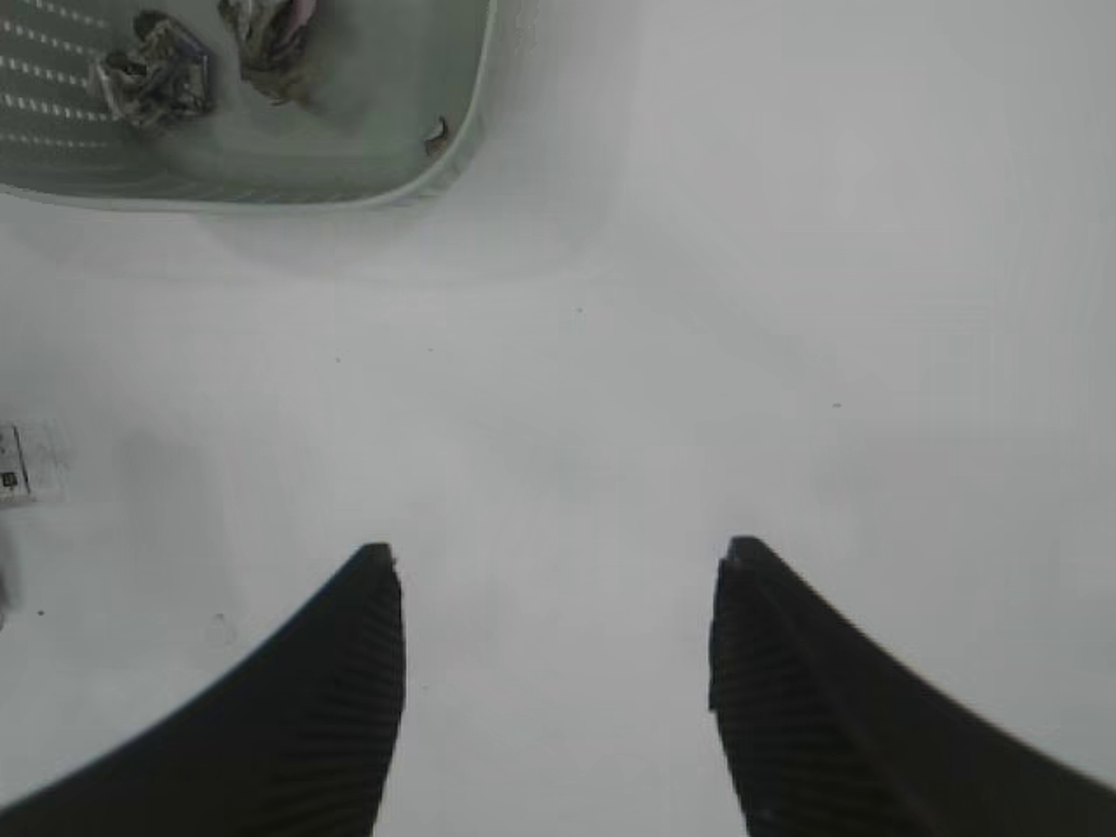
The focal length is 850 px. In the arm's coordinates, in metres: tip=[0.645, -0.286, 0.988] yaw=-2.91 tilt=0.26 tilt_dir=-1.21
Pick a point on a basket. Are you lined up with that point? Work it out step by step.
Basket: pixel (408, 61)
Going straight down, the gripper lands at: (560, 368)
Gap right in the image ≈ -0.054 m
Gap up in the image ≈ 0.107 m
Image right, in the arm's axes = (cos(yaw), sin(yaw)) = (cos(-2.91), sin(-2.91)) = (-0.973, -0.230)
Image up, in the arm's axes = (-sin(yaw), cos(yaw)) = (0.230, -0.973)
Move = gap right × image right + gap up × image up = -0.054 × (-0.973, -0.230) + 0.107 × (0.230, -0.973) = (0.077, -0.092) m
Goal = tip + move = (0.645, -0.286) + (0.077, -0.092) = (0.722, -0.378) m
Length of the move = √(0.077² + (-0.092)²) = 0.120 m
Lined up (within 0.02 m)? 0.120 ≥ 0.02, so no
